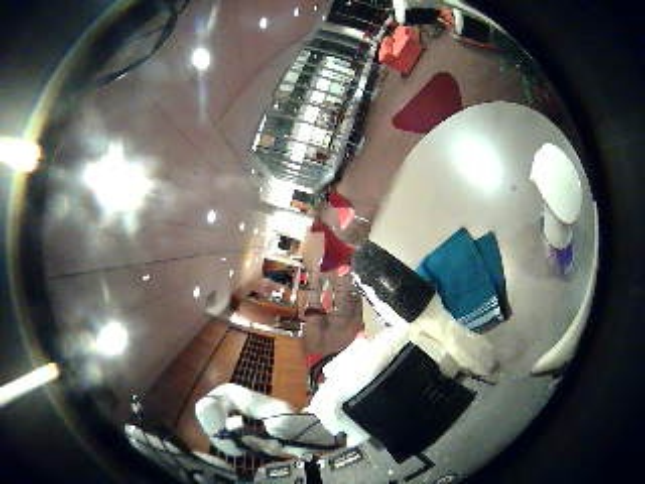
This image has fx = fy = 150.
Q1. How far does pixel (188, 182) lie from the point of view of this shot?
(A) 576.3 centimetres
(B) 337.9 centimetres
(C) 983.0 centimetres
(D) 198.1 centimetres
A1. D

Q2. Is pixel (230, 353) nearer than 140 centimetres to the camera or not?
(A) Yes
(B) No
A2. B

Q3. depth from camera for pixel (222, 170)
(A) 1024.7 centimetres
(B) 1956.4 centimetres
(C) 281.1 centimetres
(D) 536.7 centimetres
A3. C

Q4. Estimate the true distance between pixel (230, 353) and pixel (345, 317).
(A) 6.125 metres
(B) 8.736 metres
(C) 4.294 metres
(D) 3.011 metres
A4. D

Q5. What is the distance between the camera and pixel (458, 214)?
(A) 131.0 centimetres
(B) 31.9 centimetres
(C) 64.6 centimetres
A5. B

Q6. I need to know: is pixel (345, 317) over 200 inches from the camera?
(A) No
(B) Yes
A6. A

